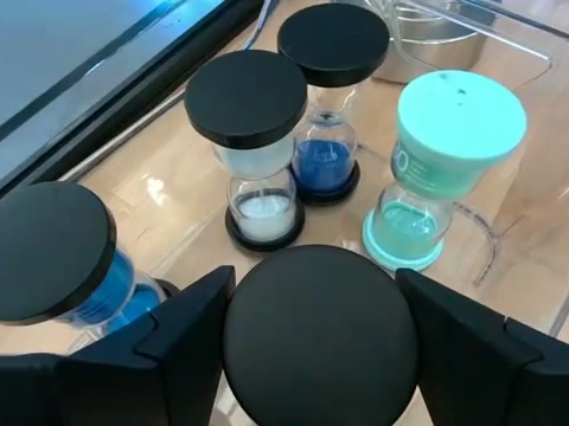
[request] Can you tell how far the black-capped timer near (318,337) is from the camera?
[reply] 8.8 centimeters.
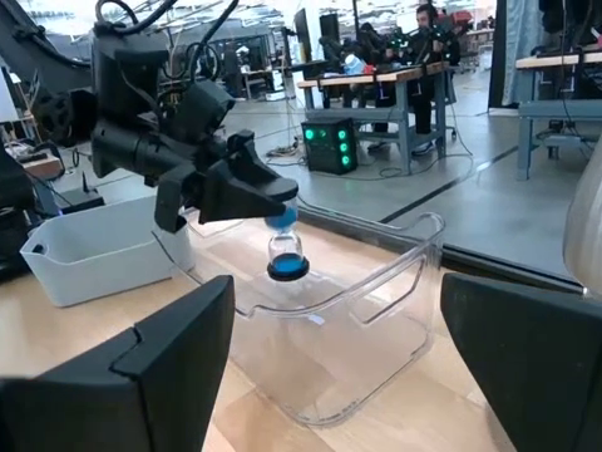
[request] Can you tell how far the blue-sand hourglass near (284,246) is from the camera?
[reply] 42.6 centimeters.
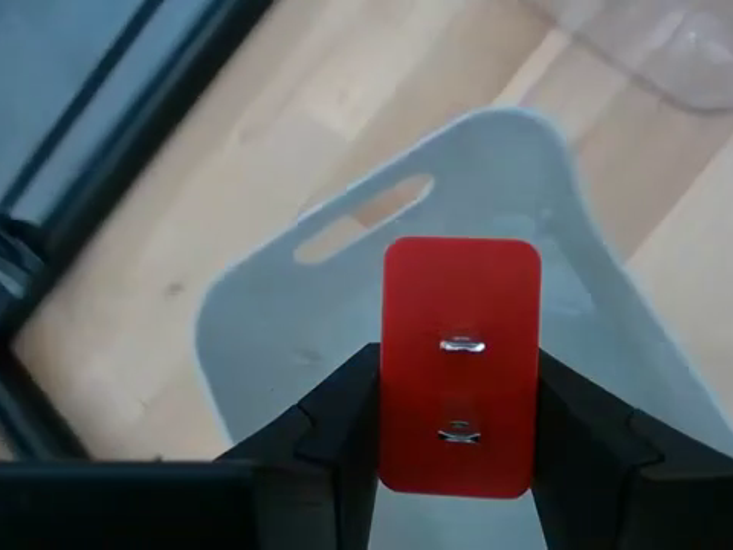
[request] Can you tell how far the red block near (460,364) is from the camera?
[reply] 8.5 centimeters.
